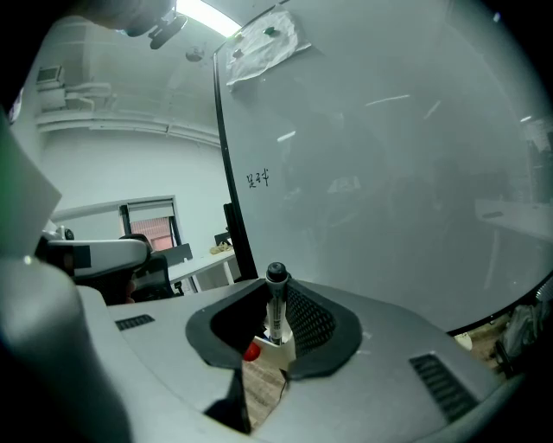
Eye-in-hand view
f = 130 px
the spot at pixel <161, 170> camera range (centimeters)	159.4
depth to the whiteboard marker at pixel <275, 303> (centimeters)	9.8
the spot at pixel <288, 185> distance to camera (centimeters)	19.4
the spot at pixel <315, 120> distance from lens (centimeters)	15.4
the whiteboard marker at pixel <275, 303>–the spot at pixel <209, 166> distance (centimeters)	279.0
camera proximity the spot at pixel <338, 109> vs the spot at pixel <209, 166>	spot at pixel <338, 109>
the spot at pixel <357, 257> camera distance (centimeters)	15.9
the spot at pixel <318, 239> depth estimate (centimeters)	18.4
